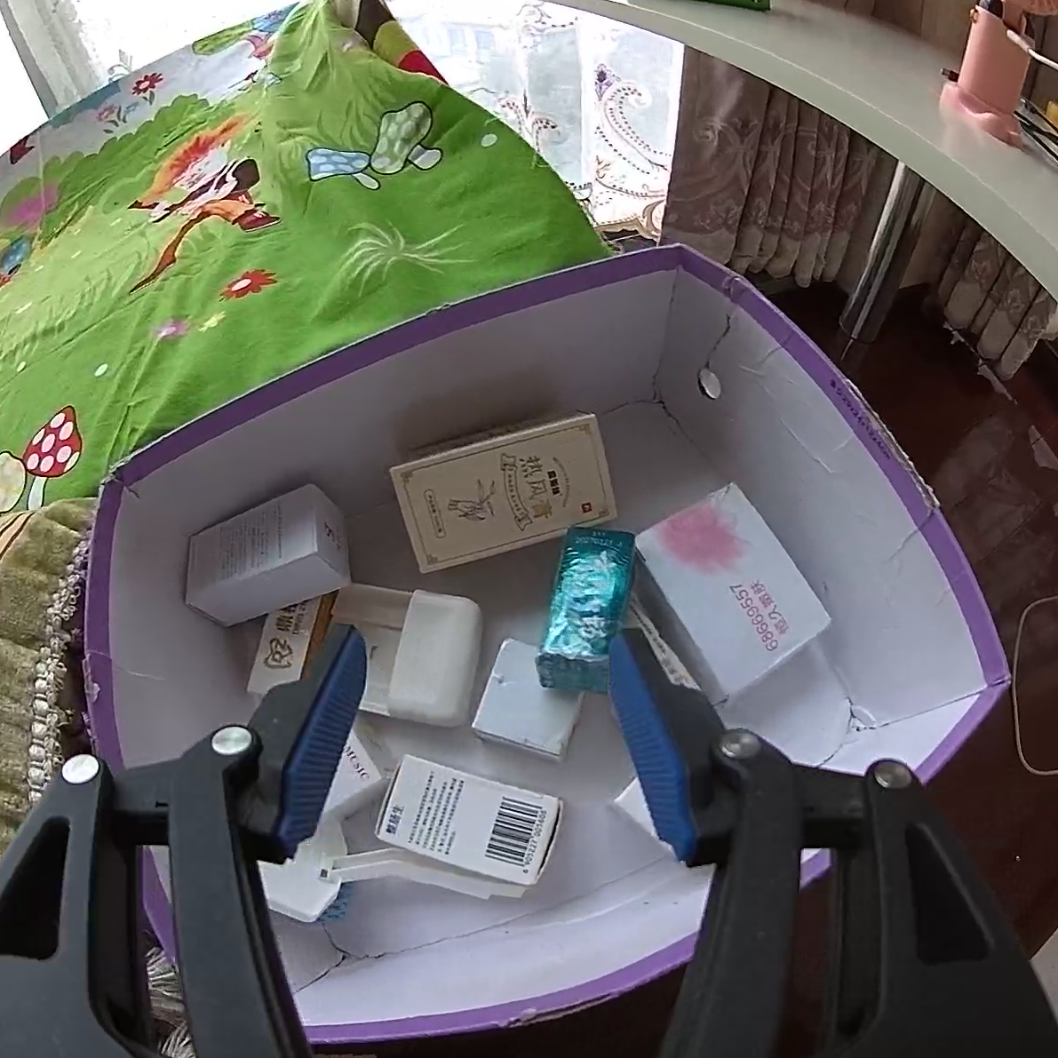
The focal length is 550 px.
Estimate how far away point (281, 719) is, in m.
0.08
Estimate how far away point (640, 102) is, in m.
0.72
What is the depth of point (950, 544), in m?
0.14
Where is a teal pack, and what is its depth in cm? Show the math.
Pixel: (588, 608)
Edge pixels: (549, 601), (625, 619)
Apparent size = √((625 − 549)² + (619 − 601)²) = 78 px
True size ≈ 3.1 cm
Depth = focal length × true size / apparent size = 550 × 3.1 / 78 = 21.9 cm
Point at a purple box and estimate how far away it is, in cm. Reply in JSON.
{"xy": [917, 509], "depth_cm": 15.9}
